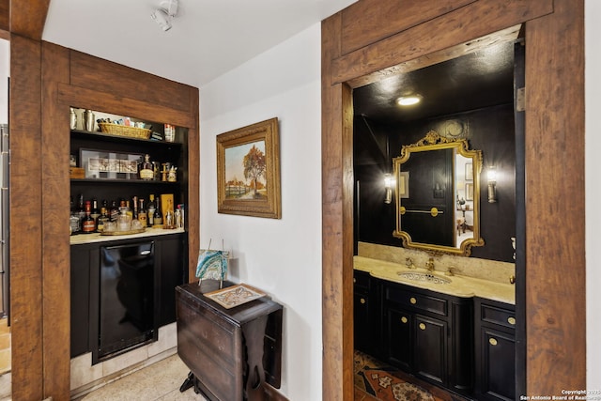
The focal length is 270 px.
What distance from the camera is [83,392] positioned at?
2.12 meters

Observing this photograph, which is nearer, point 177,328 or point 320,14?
point 320,14

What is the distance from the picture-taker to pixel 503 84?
1928mm

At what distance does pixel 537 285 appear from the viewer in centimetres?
101

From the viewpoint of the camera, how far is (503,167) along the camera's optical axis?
91.3 inches

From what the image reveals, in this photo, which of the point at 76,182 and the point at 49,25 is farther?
the point at 76,182

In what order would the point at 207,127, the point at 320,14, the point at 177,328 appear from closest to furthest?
the point at 320,14 < the point at 177,328 < the point at 207,127

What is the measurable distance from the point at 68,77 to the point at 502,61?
9.63 ft

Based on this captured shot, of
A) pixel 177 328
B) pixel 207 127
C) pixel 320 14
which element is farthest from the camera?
pixel 207 127

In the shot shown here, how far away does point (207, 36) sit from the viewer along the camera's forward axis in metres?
1.82

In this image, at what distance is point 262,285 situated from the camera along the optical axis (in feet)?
6.91

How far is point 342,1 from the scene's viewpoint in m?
1.50

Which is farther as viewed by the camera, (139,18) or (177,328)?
(177,328)

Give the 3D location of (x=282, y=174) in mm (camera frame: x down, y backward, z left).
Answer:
(-185, -1925, 129)

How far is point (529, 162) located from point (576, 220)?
0.24m

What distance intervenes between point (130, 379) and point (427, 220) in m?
3.02

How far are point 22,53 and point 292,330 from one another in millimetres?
2572

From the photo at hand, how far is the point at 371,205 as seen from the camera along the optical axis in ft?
10.4

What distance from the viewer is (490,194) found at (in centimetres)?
236

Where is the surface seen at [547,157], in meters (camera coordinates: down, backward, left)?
(-0.16, -1.00, -0.90)

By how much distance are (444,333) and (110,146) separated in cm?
341

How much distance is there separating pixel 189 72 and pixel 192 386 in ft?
8.59

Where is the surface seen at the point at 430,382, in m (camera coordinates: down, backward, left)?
(1.50, -2.25, -1.07)
